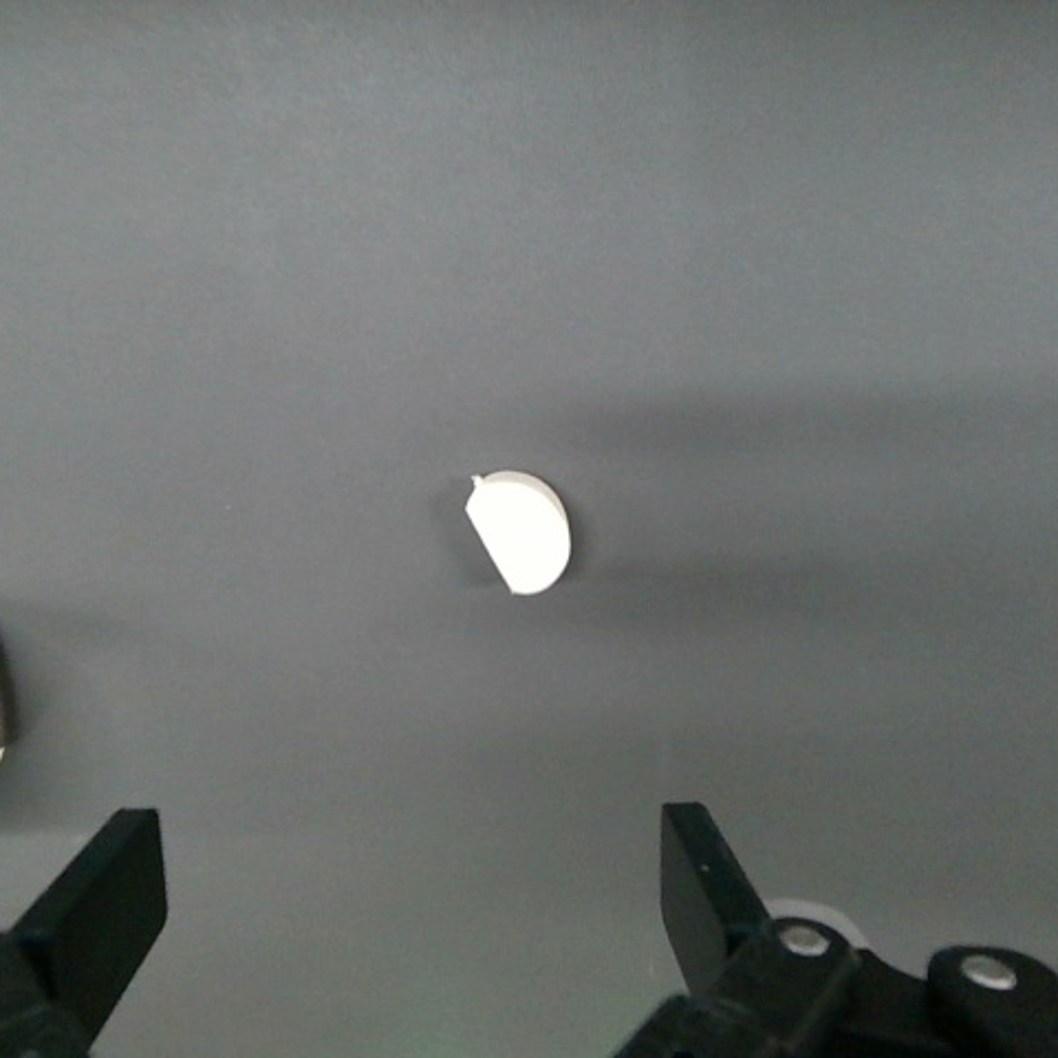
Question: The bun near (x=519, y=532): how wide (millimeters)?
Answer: Roughly 48 mm.

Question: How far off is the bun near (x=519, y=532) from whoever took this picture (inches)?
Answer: That's 17.2 in.

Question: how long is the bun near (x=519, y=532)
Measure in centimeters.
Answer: It's 6.8 cm long.

